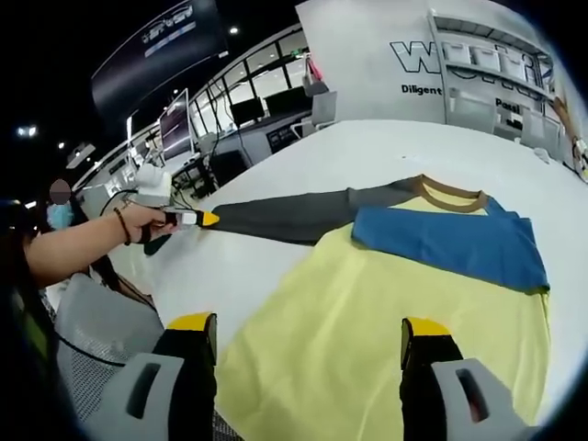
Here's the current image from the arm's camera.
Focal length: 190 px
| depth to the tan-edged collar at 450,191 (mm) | 266 |
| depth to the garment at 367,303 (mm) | 179 |
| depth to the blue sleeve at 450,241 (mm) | 199 |
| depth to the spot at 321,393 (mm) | 120 |
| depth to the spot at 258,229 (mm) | 332 |
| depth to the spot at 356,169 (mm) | 424 |
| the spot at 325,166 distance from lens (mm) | 477 |
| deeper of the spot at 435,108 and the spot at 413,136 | spot at 435,108 |
